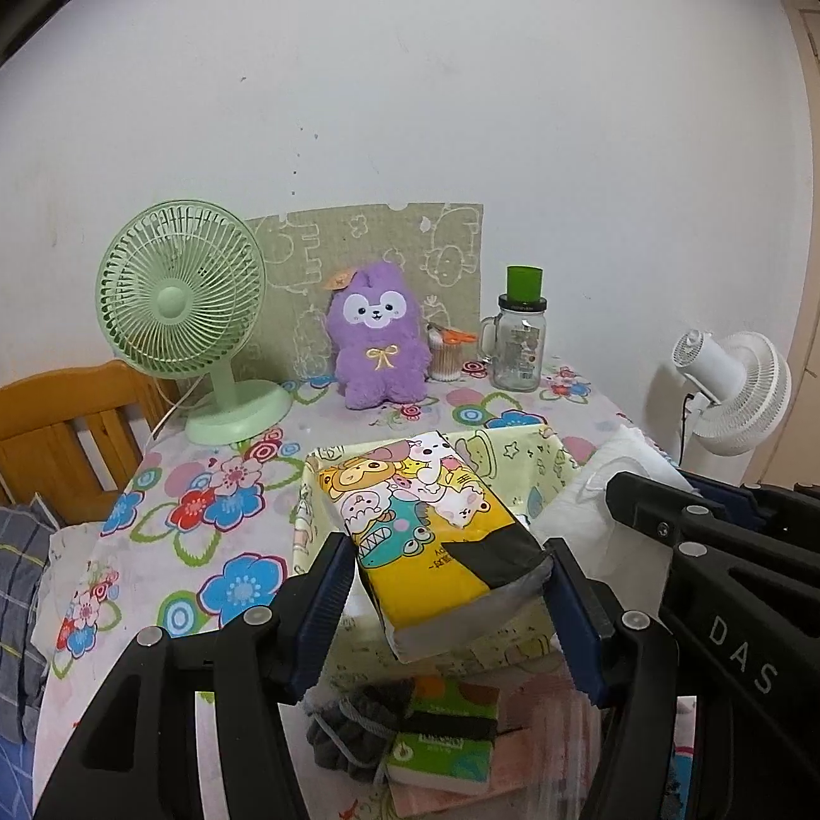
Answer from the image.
If the robot must push one through a tight opening, which is the riskier choice, the purple plush or the yellow cartoon tissue pack?
the purple plush

Which would be more likely to stick out past the edges of a small coaster if placed on it, the yellow cartoon tissue pack or the purple plush?
the purple plush

To push the green fan off the nearer of the photo's left and right edges, which side of it do I poke, left or right?
right

Which would a lidar pulse from the camera bounce back from later: the green fan or the yellow cartoon tissue pack?
the green fan

When the green fan is spotted before the purple plush during a straight side-to-side glance across the photo, toward which side, left or right, is the glance moving?
right

If a flash went off at the camera, which object would its light reach last, the yellow cartoon tissue pack or the green fan?
the green fan

